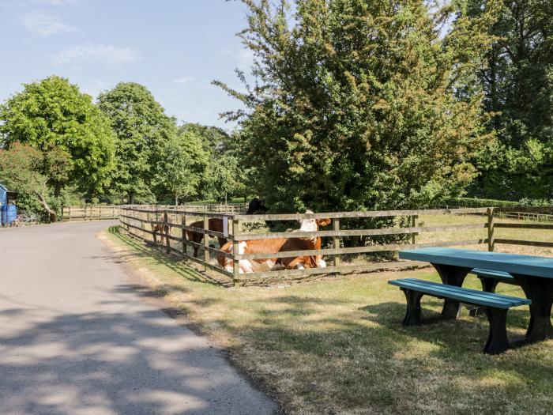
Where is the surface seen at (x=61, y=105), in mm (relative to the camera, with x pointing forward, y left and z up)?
(39438, 18703, 8854)

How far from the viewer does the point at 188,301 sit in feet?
24.0

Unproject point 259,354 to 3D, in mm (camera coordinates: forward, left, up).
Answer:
(4707, 176, -1524)

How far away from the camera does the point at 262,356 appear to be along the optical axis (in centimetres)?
465

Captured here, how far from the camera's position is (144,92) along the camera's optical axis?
51.7m

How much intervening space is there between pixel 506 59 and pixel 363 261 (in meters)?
39.5

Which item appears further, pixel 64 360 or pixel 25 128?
pixel 25 128

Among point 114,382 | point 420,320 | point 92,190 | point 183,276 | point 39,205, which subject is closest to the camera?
point 114,382

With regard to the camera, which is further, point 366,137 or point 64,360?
point 366,137

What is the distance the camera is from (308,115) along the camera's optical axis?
11125 mm

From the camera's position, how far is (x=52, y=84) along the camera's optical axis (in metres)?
39.9

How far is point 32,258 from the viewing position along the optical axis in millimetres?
13203

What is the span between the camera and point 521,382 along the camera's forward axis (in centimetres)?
390

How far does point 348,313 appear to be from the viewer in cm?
634

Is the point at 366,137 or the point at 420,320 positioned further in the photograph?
the point at 366,137

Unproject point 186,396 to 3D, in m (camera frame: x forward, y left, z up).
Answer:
(3.72, 0.74, -1.55)

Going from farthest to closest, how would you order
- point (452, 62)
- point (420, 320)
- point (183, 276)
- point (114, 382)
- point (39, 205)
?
point (39, 205), point (452, 62), point (183, 276), point (420, 320), point (114, 382)

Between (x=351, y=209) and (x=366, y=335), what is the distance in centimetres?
611

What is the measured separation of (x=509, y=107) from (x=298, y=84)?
118 ft

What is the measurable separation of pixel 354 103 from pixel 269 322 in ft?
20.4

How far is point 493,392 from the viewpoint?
3.68 metres

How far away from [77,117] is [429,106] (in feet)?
123

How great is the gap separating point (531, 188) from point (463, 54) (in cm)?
2617
